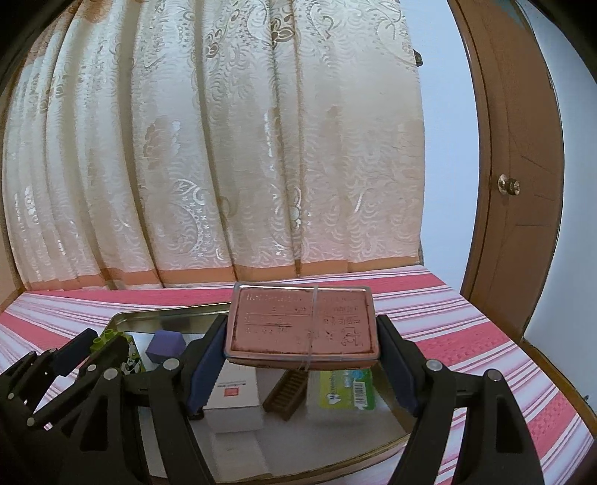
The flat pink tin at (302, 322) and the green packet at (346, 387) sit about 90 mm from each other.
In this image, the depth of the flat pink tin at (302, 322) is roughly 107 mm.
The distance from the point at (308, 193) to the point at (357, 185) is 86 mm.
Of the point at (308, 193) and the green packet at (346, 387), the one farther from the camera is the point at (308, 193).
The image puts the point at (357, 185) at a depth of 357 mm.
Measured from the camera, the point at (279, 360) is 95 mm away.
The distance between the lens and the point at (380, 107) is 298 mm.
Relative to the camera, the point at (231, 115) sits at a depth of 299 mm.
